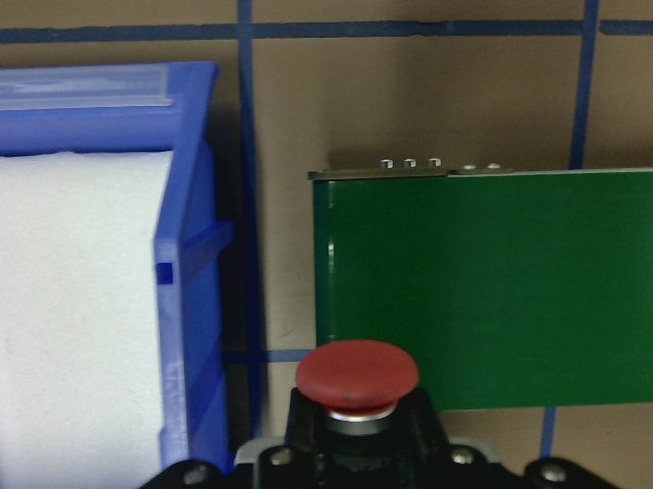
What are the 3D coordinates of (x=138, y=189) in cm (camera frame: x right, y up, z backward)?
(-12.7, 3.8, -31.6)

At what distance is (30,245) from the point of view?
32.2 centimetres

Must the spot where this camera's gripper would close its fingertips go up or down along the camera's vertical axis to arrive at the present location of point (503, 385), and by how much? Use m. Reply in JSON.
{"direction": "down", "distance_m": 0.033}

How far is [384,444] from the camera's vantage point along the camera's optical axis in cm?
13.5

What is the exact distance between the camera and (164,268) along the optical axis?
0.708 feet

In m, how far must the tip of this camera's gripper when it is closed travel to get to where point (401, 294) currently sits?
0.140

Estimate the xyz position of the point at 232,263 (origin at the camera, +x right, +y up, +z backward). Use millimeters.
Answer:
(-73, -13, -358)

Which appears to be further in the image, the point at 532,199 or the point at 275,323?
the point at 275,323

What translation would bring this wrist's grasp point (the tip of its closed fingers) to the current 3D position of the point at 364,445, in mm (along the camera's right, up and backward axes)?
(-2, 1, 26)

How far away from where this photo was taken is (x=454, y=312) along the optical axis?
29.6 centimetres

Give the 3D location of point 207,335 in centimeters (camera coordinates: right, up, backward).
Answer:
(-8.0, -5.9, -31.1)

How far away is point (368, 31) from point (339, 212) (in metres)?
0.138

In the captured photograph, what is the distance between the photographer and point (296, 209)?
351mm

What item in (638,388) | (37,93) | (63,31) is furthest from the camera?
(63,31)

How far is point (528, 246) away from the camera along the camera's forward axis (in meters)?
0.289

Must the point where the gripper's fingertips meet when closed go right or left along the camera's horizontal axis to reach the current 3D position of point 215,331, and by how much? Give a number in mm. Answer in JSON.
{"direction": "left", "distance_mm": 94}

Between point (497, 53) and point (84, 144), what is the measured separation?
11.25 inches

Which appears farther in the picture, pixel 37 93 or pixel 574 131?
pixel 574 131

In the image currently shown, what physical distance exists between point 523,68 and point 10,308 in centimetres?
39.7

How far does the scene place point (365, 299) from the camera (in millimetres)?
294

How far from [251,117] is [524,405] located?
270 millimetres

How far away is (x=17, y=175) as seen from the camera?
0.314 metres

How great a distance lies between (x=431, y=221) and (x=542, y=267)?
0.076m

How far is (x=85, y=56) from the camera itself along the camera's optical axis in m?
0.329

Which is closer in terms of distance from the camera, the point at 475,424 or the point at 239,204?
the point at 239,204

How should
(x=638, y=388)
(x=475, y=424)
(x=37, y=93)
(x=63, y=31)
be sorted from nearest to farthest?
1. (x=37, y=93)
2. (x=638, y=388)
3. (x=63, y=31)
4. (x=475, y=424)

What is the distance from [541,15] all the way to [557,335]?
0.219 metres
